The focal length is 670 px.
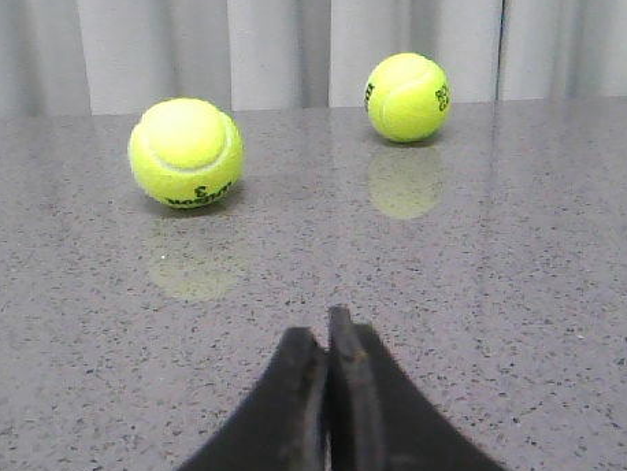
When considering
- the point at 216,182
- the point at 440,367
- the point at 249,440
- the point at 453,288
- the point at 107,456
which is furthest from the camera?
the point at 216,182

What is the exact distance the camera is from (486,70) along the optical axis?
24.31 inches

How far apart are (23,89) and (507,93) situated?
17.53 inches

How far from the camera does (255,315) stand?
11.41 inches

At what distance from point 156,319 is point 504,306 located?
0.150m

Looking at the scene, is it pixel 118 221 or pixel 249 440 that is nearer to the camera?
pixel 249 440

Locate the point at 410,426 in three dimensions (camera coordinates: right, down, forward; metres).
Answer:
(0.012, 0.024, 0.084)

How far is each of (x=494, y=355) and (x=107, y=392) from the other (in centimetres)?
14.5

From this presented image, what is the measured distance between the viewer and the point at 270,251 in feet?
1.138

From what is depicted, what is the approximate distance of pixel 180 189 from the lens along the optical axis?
0.376 metres

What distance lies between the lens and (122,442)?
22.2cm

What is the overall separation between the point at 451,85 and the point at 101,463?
0.505m

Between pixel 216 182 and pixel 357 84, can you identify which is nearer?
pixel 216 182

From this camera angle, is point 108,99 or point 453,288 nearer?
point 453,288

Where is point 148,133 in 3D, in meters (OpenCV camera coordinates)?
(-0.090, -0.056, 0.368)

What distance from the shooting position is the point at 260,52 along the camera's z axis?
0.598 m

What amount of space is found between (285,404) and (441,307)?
0.208 m

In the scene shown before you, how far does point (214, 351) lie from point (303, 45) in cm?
40.4

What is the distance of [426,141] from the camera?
50.8 cm

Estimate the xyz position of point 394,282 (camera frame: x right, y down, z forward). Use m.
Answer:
(0.038, 0.022, 0.311)

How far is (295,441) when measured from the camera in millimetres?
82

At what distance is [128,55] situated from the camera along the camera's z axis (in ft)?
1.959

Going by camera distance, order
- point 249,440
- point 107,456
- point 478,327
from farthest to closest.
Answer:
point 478,327 → point 107,456 → point 249,440
